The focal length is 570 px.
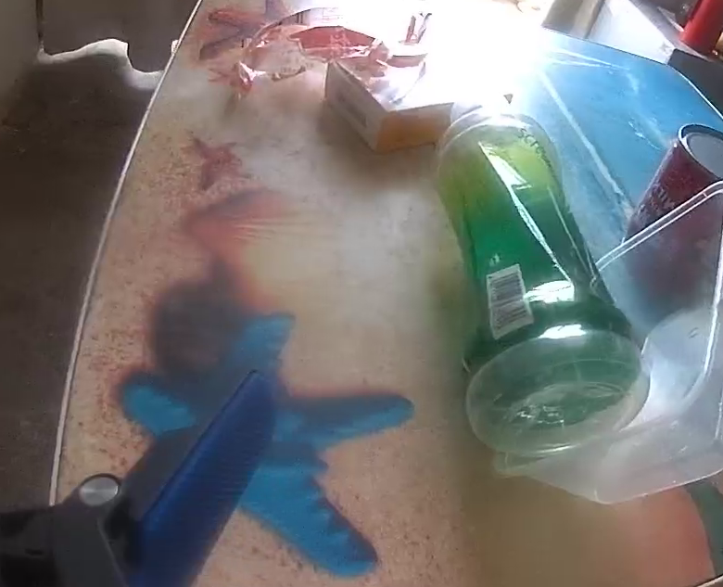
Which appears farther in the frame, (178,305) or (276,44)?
(276,44)

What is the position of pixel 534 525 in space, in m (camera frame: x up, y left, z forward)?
(-0.097, -0.065, 0.214)

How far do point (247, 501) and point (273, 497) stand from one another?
0.010m

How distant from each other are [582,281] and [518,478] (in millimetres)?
89

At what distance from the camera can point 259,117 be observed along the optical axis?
0.354 meters

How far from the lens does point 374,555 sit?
0.197m

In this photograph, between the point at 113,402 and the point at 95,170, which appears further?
the point at 95,170

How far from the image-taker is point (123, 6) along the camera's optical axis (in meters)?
1.092

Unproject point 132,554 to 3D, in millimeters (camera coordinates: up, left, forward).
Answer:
(-39, 36, 74)

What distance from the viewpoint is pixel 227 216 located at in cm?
29.3

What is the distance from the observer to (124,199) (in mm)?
285

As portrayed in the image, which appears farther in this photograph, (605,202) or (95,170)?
(95,170)

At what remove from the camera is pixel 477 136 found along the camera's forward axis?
277mm

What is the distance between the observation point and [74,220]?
909 millimetres

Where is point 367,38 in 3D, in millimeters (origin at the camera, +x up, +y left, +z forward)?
(165, 1, 349)

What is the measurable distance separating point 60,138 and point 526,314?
111.7 cm

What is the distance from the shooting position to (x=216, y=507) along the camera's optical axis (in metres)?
0.094

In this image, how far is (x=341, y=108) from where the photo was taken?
368 mm

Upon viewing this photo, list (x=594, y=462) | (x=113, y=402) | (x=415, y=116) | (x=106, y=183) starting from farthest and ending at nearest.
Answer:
(x=106, y=183), (x=415, y=116), (x=113, y=402), (x=594, y=462)

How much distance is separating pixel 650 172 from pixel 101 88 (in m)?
1.166

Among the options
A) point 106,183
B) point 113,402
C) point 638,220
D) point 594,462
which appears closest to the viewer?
point 594,462

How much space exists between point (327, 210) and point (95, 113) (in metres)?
1.016

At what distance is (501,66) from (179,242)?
0.354 m
